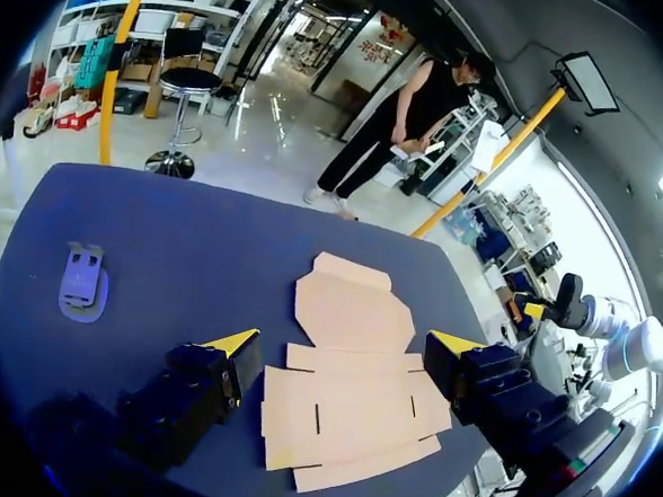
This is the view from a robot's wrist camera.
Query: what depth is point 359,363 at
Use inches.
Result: 13.5 in
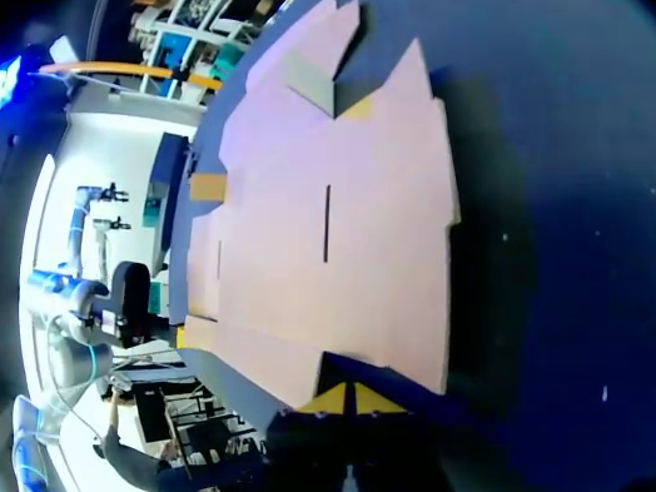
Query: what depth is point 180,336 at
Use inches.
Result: 10.3 in
